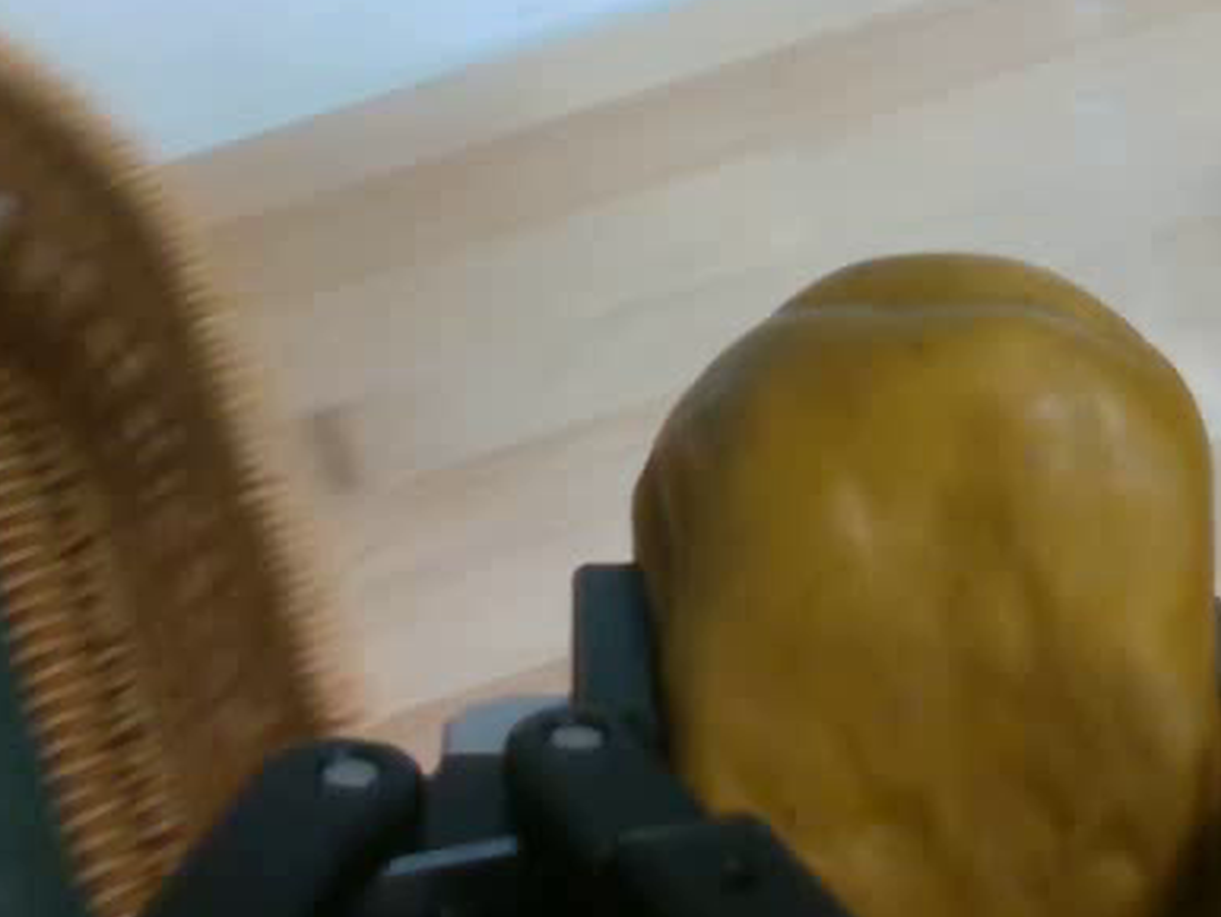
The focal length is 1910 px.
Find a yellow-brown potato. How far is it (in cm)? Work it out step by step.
Position in the image: (933, 607)
Edge pixels: (658, 624), (1212, 597)
Size in the image = √((1212 - 658)² + (624 - 597)²) = 555 px
True size ≈ 4.3 cm
Depth = focal length × true size / size in the image = 1910 × 4.3 / 555 = 14.8 cm
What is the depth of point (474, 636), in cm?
40.4
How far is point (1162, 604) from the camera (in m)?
0.15
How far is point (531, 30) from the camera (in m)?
0.45
